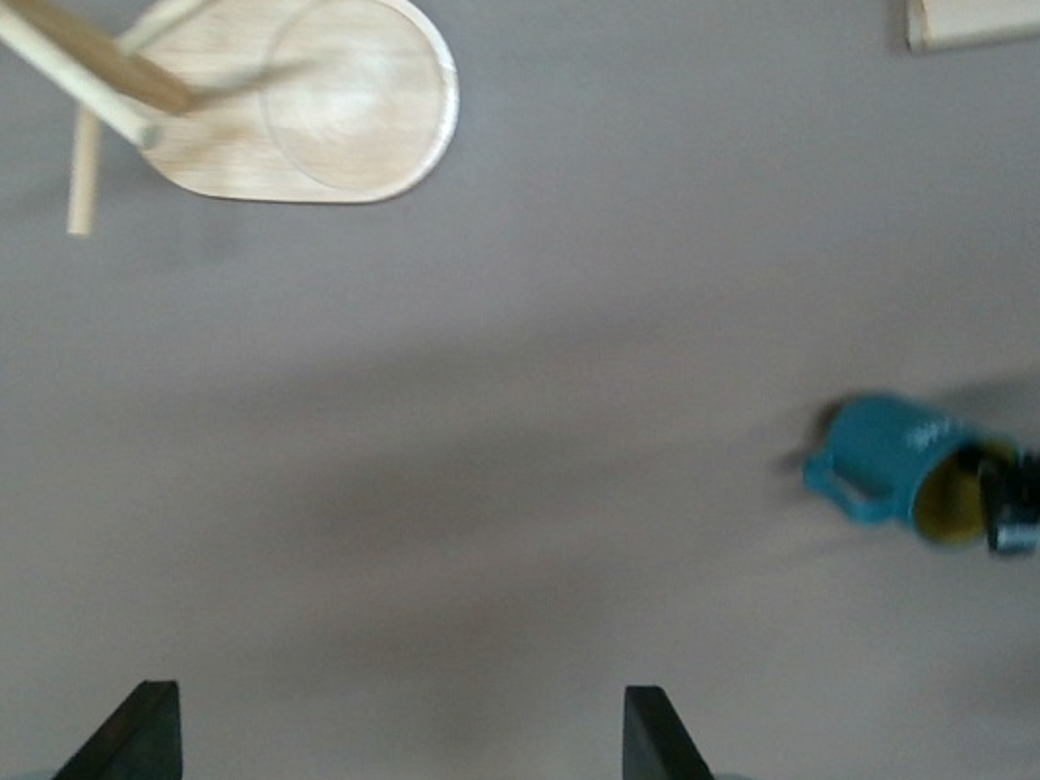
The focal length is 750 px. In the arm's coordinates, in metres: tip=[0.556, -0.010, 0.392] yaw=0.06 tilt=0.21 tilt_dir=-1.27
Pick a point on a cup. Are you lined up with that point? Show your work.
Cup: at (897, 458)
Where the gripper would land: (409, 345)
Gap right in the image ≈ 0.312 m
Gap up in the image ≈ -0.064 m
Image right, in the arm's axes = (cos(yaw), sin(yaw)) = (cos(0.06), sin(0.06)) = (0.998, 0.060)
Image up, in the arm's axes = (-sin(yaw), cos(yaw)) = (-0.060, 0.998)
Move = gap right · image right + gap up · image up = 0.312 · (0.998, 0.060) + (-0.064) · (-0.060, 0.998) = (0.315, -0.045) m
Goal = tip + move = (0.556, -0.010) + (0.315, -0.045) = (0.871, -0.055) m
Length of the move = √(0.315² + (-0.045)²) = 0.318 m
Lined up (within 0.02 m)? 0.318 ≥ 0.02, so no
